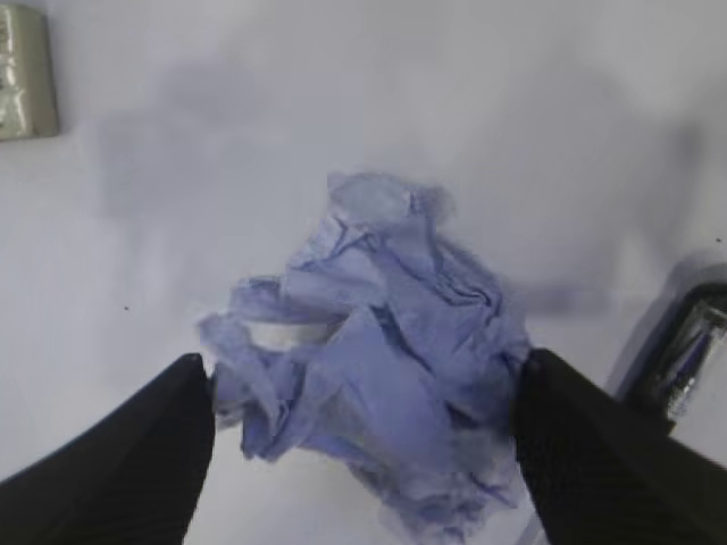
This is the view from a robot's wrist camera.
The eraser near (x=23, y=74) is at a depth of 13.6 cm.
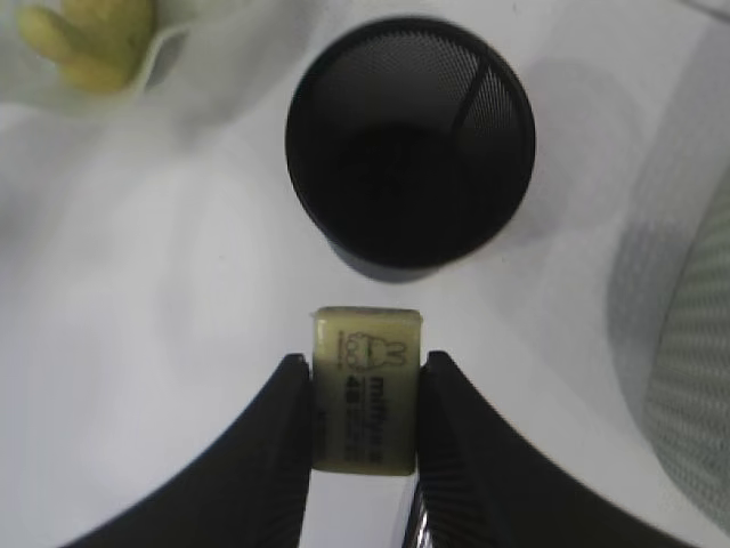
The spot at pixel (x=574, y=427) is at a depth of 27.2 cm.
